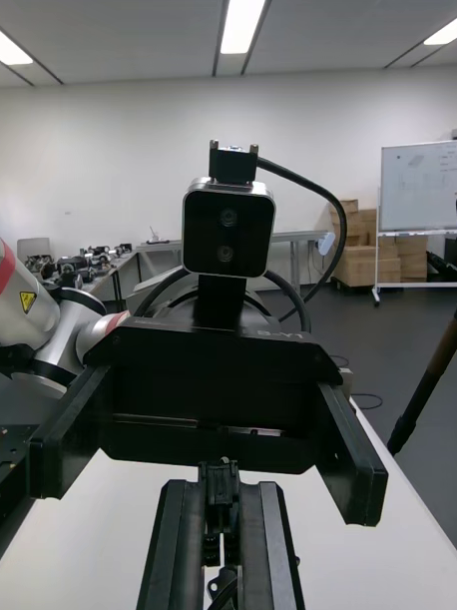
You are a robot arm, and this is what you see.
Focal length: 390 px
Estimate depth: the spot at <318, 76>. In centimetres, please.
Approximately 466.7 cm.
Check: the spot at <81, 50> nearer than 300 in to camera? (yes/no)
Yes
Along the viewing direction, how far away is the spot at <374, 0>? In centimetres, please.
It's 314.6 cm away.
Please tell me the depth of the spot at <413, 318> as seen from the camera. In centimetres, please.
Depth: 390.5 cm.
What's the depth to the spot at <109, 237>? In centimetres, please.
The camera is 491.0 cm from the spot at <109, 237>.
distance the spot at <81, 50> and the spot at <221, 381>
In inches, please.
approx 178.3 in
